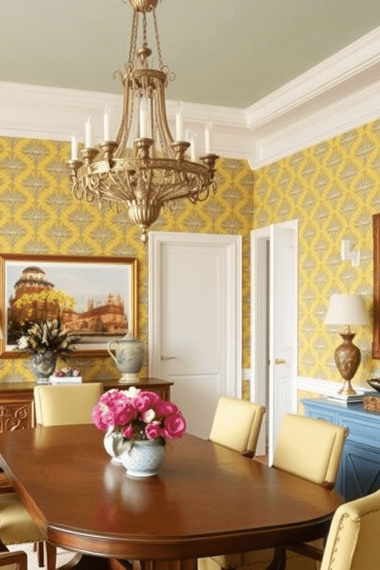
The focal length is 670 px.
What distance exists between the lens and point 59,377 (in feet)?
17.3

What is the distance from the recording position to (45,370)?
528 cm

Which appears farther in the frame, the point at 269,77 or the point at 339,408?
the point at 269,77

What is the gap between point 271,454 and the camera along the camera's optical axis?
620cm

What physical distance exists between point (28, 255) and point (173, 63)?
193cm

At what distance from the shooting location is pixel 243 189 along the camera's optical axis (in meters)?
6.53

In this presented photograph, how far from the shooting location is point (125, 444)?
8.88ft

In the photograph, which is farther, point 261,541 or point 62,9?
point 62,9

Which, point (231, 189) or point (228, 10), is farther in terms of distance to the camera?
point (231, 189)

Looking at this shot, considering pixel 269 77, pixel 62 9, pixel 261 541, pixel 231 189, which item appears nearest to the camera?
pixel 261 541

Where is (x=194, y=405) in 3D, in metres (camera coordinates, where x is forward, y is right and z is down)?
(6.26, 0.04, 1.14)

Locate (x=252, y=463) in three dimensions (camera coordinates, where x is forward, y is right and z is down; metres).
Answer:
(3.11, 0.29, 0.83)

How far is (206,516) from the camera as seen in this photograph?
87.3 inches

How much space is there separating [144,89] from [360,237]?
248cm

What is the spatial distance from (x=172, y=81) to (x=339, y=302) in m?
2.15

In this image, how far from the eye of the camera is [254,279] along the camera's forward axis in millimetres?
6542

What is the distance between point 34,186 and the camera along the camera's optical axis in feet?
18.7

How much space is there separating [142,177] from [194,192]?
30 centimetres

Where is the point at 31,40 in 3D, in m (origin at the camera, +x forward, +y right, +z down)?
(4.49, -1.04, -1.59)

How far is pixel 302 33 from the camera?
4464mm

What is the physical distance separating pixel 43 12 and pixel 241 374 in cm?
368

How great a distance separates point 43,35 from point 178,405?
3.38 m

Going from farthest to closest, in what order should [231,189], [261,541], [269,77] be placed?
[231,189] → [269,77] → [261,541]
